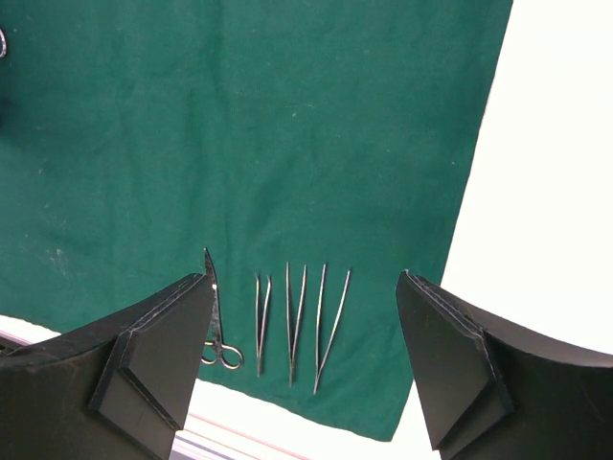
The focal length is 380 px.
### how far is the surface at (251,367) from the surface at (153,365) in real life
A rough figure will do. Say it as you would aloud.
two hundred ninety-four millimetres

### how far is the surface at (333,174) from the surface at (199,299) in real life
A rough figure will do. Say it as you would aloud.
one hundred sixty-five millimetres

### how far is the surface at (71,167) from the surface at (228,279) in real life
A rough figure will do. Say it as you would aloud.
one hundred eighty-seven millimetres

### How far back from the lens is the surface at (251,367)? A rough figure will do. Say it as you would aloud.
three hundred seventy-five millimetres

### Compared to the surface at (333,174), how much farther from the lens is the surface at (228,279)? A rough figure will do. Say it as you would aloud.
sixty-five millimetres

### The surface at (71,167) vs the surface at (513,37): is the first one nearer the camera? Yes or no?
no

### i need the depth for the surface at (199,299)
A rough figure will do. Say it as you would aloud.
one hundred forty-three millimetres

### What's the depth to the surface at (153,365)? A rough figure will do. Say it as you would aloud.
one hundred millimetres

